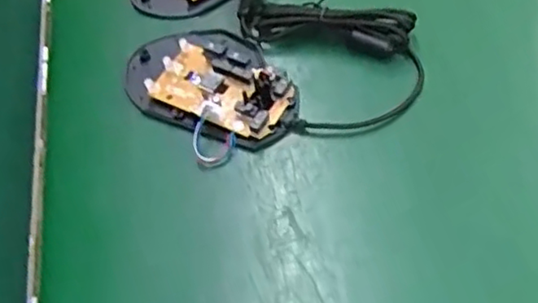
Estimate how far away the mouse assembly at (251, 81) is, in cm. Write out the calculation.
Endpoints: (124, 90), (415, 26)
Actual size ≈ 17.8 cm
Apparent size = √((415 − 124)² + (90 − 26)²) = 298 px
Focal length ≈ 650 px
Depth = focal length × actual size / apparent size = 650 × 17.8 / 298 = 38.8 cm
